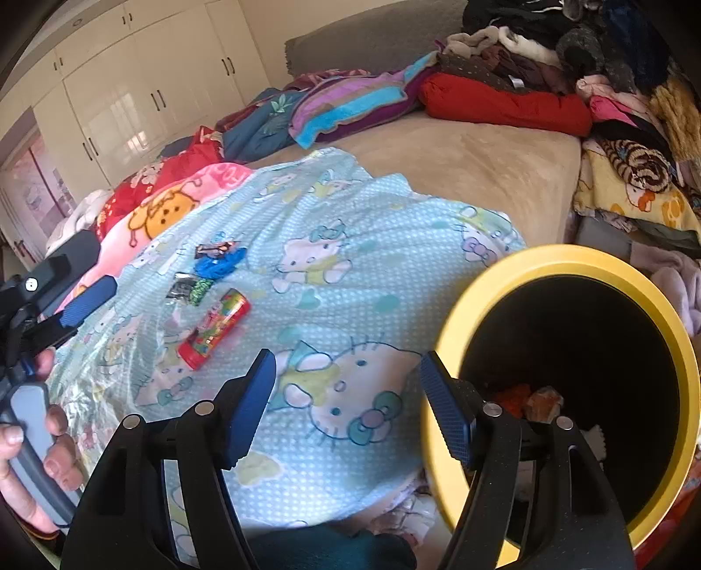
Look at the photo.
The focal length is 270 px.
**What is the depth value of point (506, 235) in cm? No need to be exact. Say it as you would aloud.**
twenty-eight centimetres

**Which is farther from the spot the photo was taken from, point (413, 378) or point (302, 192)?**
point (302, 192)

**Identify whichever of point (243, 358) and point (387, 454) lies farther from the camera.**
point (243, 358)

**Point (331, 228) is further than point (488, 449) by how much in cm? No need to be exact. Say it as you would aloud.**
twenty-eight centimetres

